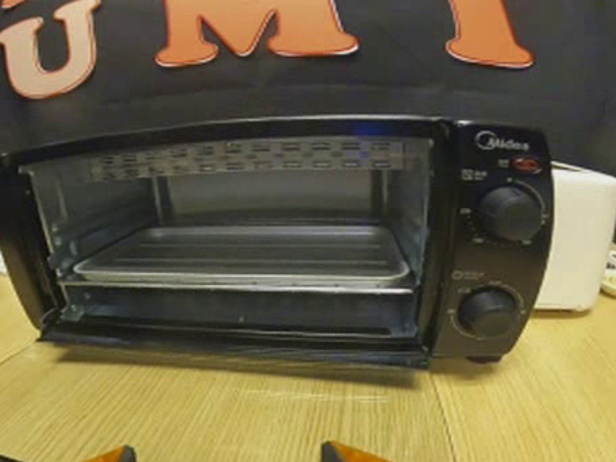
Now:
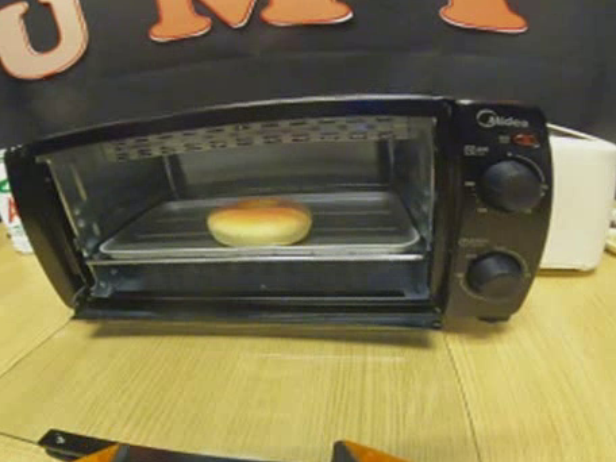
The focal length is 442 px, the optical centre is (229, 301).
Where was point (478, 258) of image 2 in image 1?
[471, 293]
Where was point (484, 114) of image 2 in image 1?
[483, 135]
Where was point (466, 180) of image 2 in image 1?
[462, 207]
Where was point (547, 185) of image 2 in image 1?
[547, 215]
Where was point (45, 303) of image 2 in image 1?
[14, 323]
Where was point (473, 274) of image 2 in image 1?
[465, 310]
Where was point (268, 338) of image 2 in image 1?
[242, 372]
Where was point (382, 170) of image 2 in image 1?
[375, 205]
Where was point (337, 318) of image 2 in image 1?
[316, 353]
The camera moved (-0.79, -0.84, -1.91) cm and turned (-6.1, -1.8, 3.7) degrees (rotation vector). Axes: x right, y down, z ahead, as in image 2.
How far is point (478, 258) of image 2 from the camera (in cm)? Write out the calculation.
In image 1: (471, 293)
Lens distortion: too large to triangulate
Depth ≈ 24.3 cm
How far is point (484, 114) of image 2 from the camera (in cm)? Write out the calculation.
In image 1: (483, 135)
Lens distortion: too large to triangulate
Depth ≈ 19.0 cm
